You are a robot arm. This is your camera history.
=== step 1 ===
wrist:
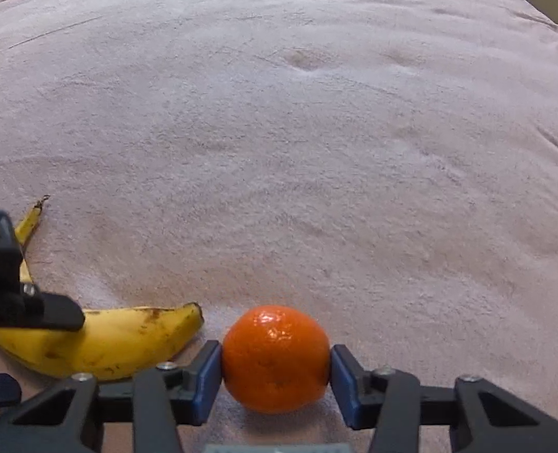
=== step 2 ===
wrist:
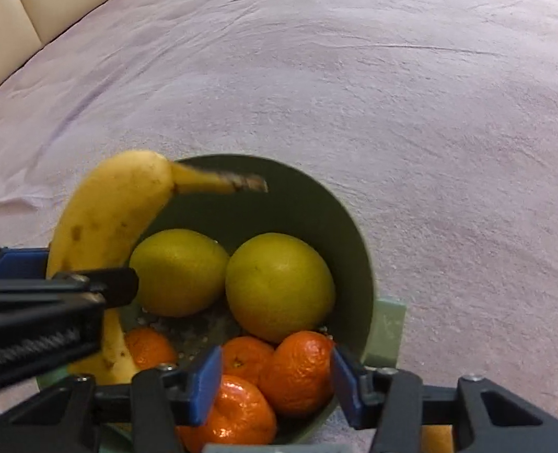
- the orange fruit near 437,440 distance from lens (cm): 16
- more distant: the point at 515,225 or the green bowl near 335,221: point at 515,225
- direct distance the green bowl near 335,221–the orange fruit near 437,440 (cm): 13
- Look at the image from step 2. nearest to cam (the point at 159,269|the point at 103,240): point at 103,240
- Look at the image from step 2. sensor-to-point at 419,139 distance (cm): 34
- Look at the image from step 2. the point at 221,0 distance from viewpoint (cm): 69
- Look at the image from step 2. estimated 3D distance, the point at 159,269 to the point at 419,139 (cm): 25
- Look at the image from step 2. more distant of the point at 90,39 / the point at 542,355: point at 90,39
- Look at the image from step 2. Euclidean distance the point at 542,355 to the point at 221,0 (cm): 79
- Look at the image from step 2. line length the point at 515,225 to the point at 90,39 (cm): 89
